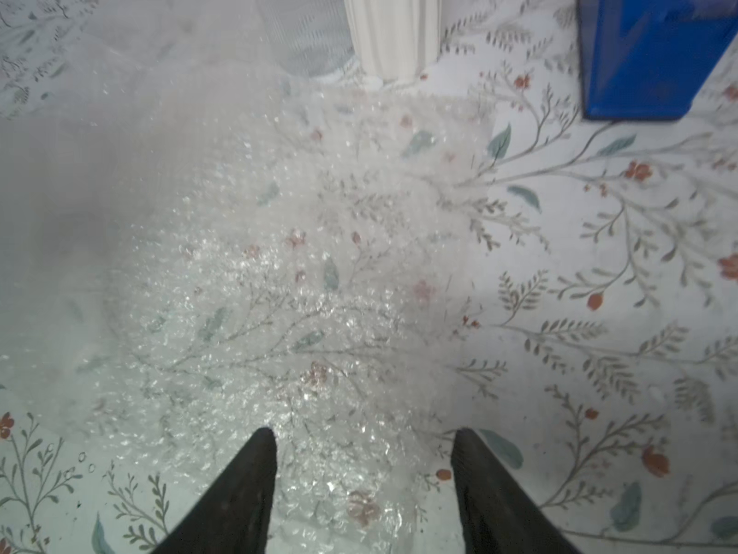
I want to know how far point (256, 354) is from the camera. Round it. Don't use digits. Twenty-two centimetres.
How far is point (661, 414) from where the picture was taken? Round it. Don't use digits. Seventeen centimetres.
How far is point (184, 42) from me, looking through this camera? Round it. Don't use digits. Thirty-five centimetres.
Need the closer of point (121, 376) and point (410, 538) to the camera. Point (410, 538).
So which is further, point (597, 352) or point (102, 301)? Point (102, 301).
